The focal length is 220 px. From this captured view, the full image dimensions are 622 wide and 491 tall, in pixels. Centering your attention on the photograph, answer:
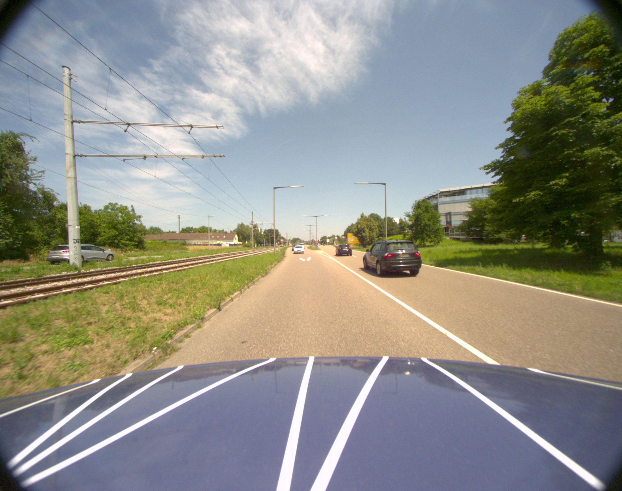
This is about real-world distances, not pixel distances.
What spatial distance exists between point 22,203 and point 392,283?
24.6 meters

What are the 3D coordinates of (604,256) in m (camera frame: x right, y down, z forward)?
(12.71, 0.39, 9.49)

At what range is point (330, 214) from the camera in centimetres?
5661

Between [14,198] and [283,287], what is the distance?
1974 centimetres

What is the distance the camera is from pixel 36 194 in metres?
16.3

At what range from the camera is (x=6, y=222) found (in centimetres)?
1363

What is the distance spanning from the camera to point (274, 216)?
2694cm

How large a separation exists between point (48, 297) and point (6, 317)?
8.16 feet

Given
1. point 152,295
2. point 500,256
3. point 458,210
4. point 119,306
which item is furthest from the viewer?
point 458,210

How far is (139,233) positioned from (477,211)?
66.8 m

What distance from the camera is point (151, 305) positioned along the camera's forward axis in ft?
15.3

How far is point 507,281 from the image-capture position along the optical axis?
821 cm

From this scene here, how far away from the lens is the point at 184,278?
7091mm

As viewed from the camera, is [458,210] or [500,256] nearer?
[500,256]

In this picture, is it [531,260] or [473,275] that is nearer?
[473,275]

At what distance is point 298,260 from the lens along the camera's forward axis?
2370cm

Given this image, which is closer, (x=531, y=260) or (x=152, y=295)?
(x=152, y=295)

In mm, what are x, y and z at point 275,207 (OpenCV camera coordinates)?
(-4570, -5069, 27126)

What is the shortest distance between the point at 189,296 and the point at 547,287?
1091cm

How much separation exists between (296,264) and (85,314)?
15.9 meters

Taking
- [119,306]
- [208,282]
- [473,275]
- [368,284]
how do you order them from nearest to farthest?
1. [119,306]
2. [208,282]
3. [368,284]
4. [473,275]

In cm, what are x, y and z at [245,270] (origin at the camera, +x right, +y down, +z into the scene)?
(-350, 117, 1146)

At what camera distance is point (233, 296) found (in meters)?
6.92
